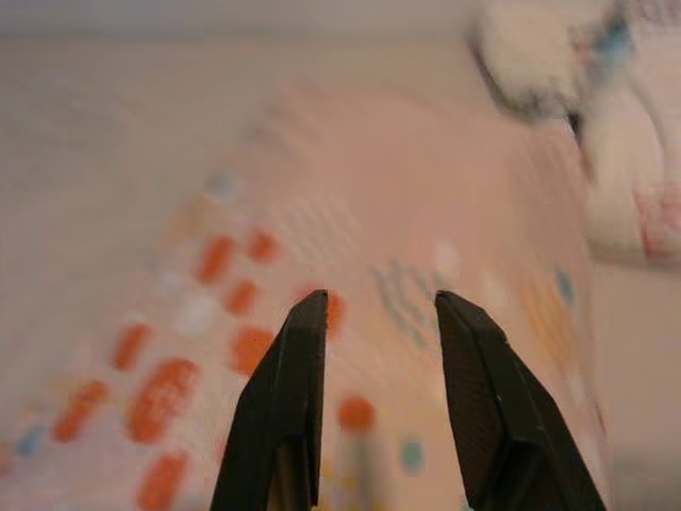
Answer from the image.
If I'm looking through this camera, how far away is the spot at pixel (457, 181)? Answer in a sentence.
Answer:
The depth of the spot at pixel (457, 181) is 13 inches.
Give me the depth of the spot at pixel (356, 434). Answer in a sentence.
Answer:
The spot at pixel (356, 434) is at a depth of 9 inches.
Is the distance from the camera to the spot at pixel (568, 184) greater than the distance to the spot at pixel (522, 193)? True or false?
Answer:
True.
